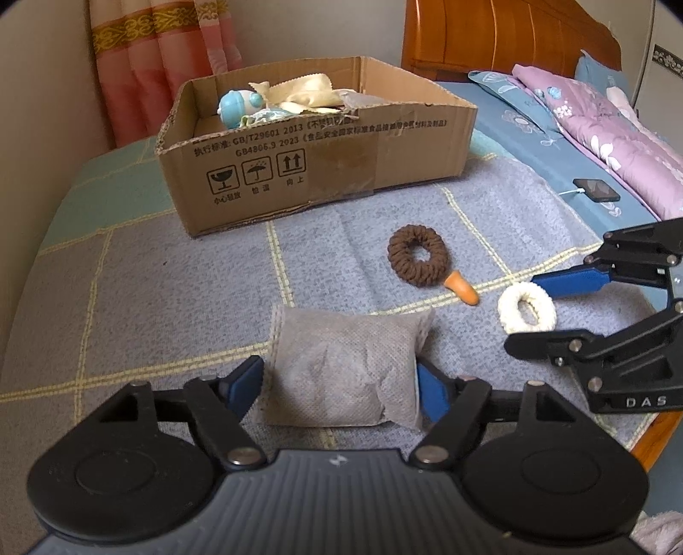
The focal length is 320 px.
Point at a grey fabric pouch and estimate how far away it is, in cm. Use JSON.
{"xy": [345, 366], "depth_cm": 13.7}
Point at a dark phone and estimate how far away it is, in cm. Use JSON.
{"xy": [596, 190], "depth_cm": 52.0}
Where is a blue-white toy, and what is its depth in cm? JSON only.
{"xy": [237, 106], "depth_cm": 28.5}
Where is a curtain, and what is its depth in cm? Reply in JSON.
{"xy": [162, 56], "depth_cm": 44.4}
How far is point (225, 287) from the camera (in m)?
0.195
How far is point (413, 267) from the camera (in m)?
0.189
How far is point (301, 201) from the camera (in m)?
0.236
